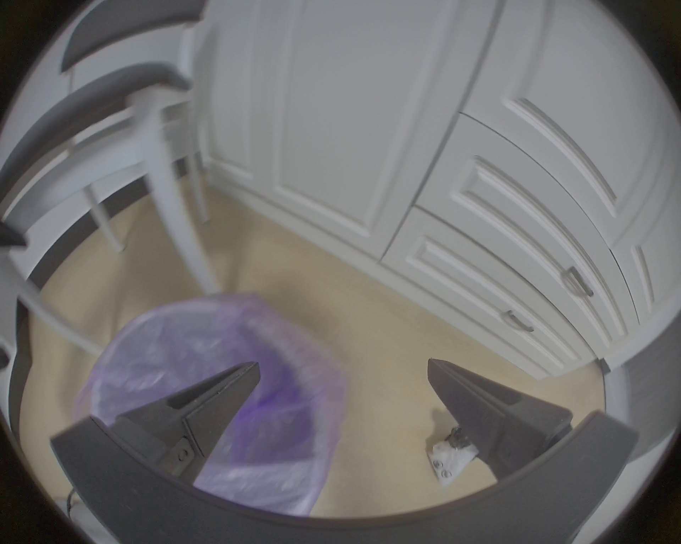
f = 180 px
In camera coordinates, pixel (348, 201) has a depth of 15.9 inches.
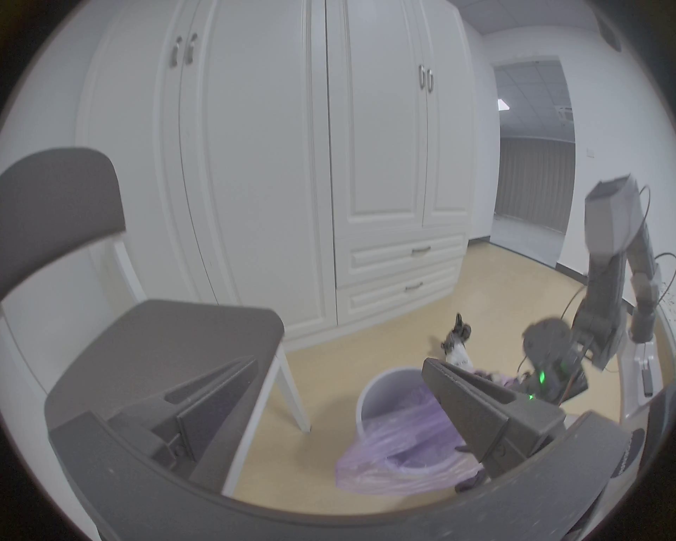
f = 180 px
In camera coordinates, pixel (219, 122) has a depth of 12.6 inches.
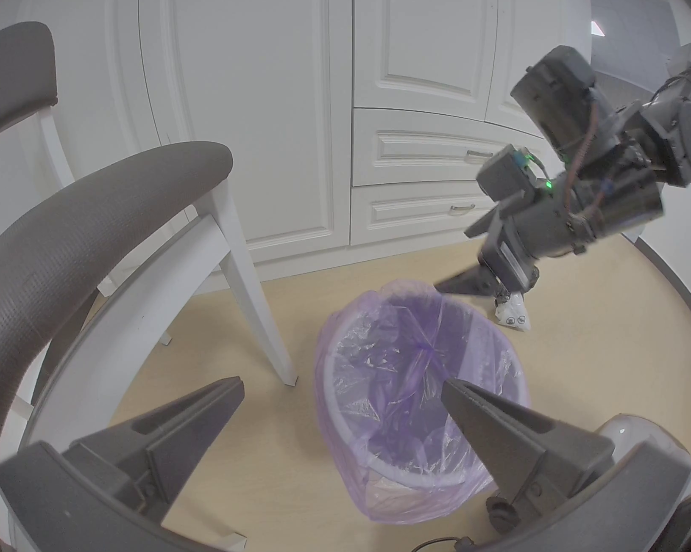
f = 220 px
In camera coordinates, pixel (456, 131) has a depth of 18.7 inches.
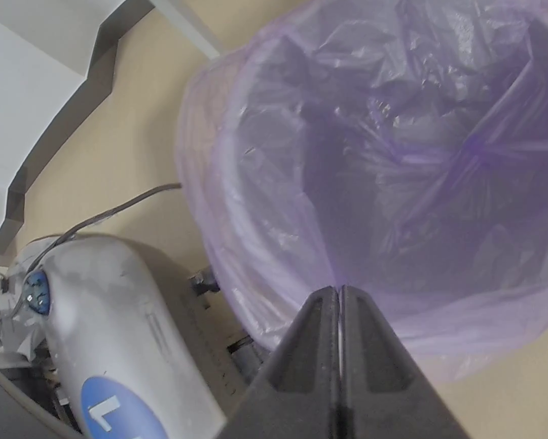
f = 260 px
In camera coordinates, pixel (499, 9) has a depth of 3.3 inches.
